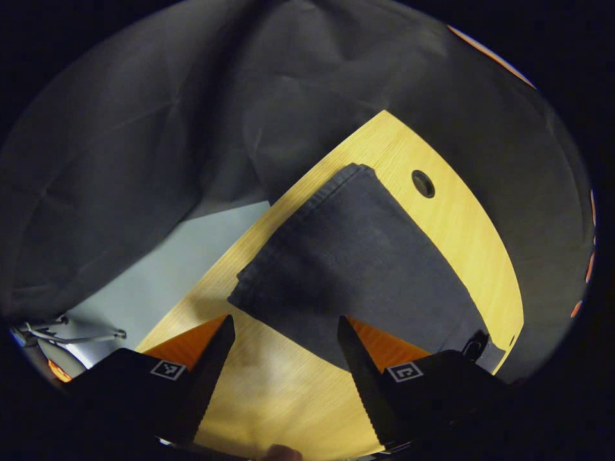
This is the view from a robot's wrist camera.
In this photo, of the spot at pixel [145, 245] and the spot at pixel [362, 350], the one closer to the camera is the spot at pixel [362, 350].
The spot at pixel [174, 247] sits 35.6 in from the camera.
Of the spot at pixel [383, 346] and the spot at pixel [254, 236], the lower depth value goes to the spot at pixel [383, 346].
The real-world distance between the spot at pixel [362, 350] and the spot at pixel [154, 278] is approximately 44.8 in.
Measured from the camera, the spot at pixel [154, 278] is 32.9 in away.
The distance from the camera to the spot at pixel [218, 227] is 39.7 in.
As the crow flies, the spot at pixel [383, 346] to the spot at pixel [254, 236] is 7.0 in.
